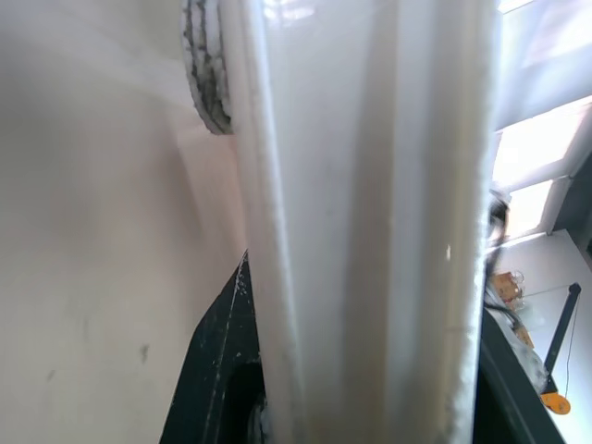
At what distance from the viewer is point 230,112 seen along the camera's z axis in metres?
0.06

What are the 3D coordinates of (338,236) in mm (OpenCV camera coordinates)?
(6, 2, 55)

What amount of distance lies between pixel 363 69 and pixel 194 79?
0.092ft

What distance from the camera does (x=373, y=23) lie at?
52 mm

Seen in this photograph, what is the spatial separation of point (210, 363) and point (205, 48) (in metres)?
0.05

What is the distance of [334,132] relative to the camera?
53mm

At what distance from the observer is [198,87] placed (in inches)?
2.40

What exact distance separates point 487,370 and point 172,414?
51 mm

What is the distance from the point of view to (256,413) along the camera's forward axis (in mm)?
61

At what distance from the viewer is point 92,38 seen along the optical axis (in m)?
0.24

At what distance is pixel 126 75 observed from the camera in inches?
10.41

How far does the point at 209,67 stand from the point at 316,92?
0.063 feet

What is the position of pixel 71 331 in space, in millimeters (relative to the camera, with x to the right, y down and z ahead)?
(-102, 49, 164)

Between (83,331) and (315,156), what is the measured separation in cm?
16.6

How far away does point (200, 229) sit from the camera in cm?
29.9

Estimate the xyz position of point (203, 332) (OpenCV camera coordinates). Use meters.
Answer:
(-0.016, 0.019, 0.064)

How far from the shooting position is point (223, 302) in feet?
0.22
